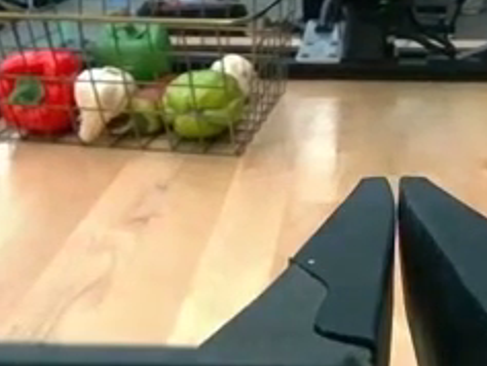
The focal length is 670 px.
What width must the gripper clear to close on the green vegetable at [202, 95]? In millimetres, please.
69 mm

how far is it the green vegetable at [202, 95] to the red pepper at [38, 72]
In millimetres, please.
151 mm

